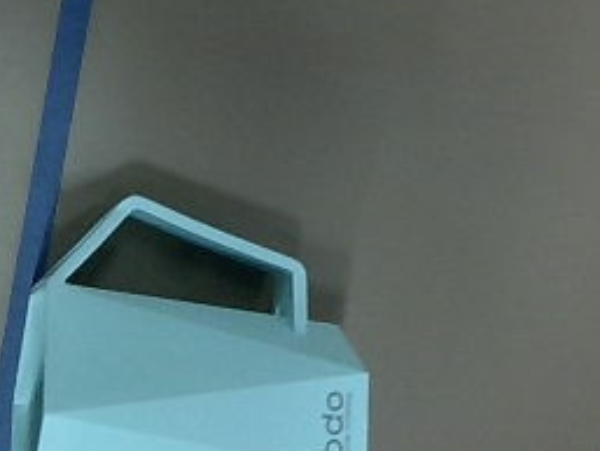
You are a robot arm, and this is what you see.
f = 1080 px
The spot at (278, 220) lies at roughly 0.392 metres from the camera.
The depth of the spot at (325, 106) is 0.383 metres.
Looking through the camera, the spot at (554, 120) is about 0.406 metres away.
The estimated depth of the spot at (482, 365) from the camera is 0.430 metres.
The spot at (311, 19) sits 0.372 metres from the camera.
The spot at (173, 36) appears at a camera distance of 0.362 metres.
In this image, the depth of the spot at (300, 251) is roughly 0.398 metres.
